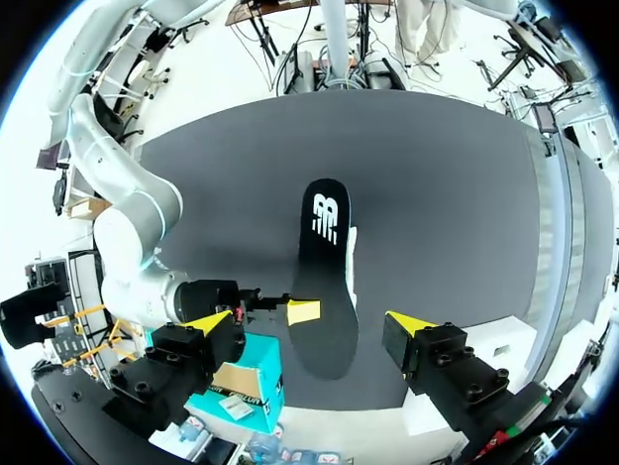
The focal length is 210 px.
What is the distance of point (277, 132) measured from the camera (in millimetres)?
511

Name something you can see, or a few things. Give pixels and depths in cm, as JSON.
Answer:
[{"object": "insole", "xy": [327, 281], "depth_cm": 23.8}]

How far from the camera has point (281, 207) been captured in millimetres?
516

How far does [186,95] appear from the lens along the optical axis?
1.448 m

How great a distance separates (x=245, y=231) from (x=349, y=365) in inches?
16.42

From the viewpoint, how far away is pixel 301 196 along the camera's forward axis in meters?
0.506

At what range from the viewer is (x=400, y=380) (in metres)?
0.470

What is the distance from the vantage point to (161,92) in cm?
153.0

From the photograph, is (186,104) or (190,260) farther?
(186,104)

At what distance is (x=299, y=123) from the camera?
50.0 centimetres

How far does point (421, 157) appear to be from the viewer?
450 millimetres

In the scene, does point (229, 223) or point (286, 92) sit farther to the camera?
point (286, 92)

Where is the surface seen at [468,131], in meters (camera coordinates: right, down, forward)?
(0.456, -0.293, 0.417)

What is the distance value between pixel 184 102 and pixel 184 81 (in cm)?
34.8

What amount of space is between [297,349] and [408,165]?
0.465 m

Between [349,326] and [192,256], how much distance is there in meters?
0.531

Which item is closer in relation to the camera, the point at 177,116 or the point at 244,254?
the point at 244,254

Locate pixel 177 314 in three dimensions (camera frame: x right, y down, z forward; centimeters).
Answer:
(-17.4, 10.8, 22.1)
